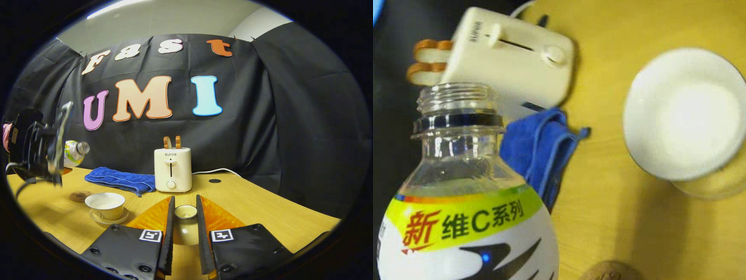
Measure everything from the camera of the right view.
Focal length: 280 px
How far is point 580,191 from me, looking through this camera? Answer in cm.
It's 22.3 cm away.
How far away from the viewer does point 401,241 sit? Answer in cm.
Close to 5.7 cm.
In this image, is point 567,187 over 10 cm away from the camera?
Yep.
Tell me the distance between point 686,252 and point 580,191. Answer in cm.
The distance is about 11.0 cm.
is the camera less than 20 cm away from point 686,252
Yep.
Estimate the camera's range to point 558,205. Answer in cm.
It's about 24.1 cm away.
